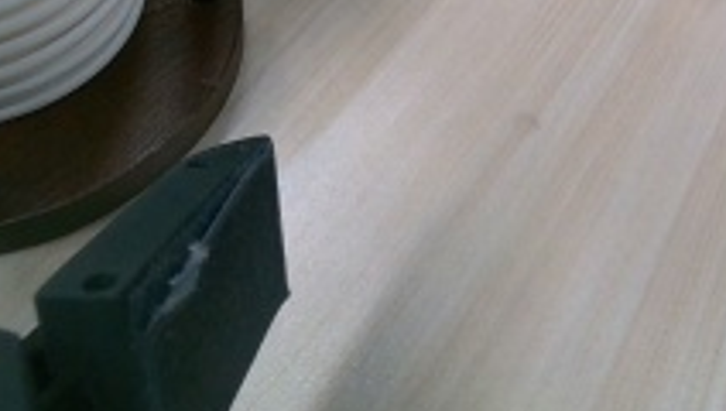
estimated depth of the spot at (1, 186) ... 15 centimetres
less depth (the spot at (532, 22) vs the spot at (135, 145)) ... the spot at (135, 145)
distance from camera to the spot at (131, 125) ... 16 centimetres
the spot at (289, 118) range from camera ... 17 centimetres
the spot at (104, 128) distance from viewpoint ... 16 centimetres
